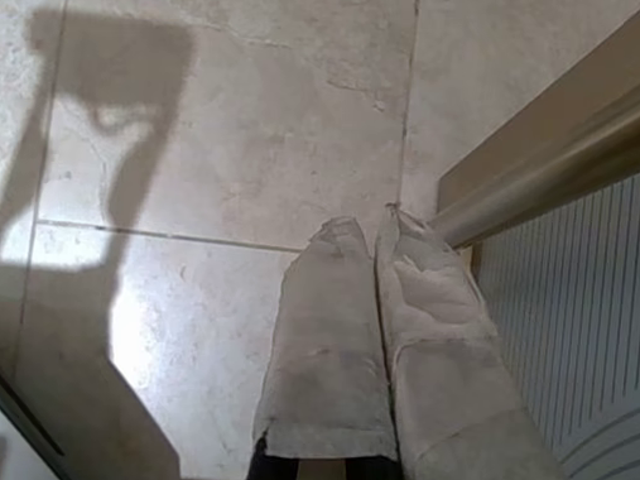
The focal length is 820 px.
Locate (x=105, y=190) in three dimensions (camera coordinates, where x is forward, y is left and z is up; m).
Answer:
(0.766, 0.205, 0.047)

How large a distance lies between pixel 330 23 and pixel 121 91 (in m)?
0.214

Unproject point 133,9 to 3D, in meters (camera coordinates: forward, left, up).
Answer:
(0.790, 0.183, 0.223)

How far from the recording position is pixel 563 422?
1.495ft

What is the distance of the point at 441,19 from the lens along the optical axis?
0.820m

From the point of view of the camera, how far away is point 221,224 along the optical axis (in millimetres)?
773

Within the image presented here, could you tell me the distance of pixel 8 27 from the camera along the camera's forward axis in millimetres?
775

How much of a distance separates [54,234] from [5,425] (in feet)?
1.000

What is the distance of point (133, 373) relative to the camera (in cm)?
74.7

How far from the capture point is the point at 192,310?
0.760 m

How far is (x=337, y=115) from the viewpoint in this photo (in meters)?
0.798

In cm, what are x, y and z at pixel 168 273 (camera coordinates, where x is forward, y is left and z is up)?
(76.2, 14.5, -3.2)

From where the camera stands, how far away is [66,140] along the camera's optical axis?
767 mm

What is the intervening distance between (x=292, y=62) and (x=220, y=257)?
203 millimetres

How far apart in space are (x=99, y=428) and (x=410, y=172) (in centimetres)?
38.4

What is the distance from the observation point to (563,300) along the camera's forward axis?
1.604ft

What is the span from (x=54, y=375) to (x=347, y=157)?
345 mm

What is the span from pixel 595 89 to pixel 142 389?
19.42 inches
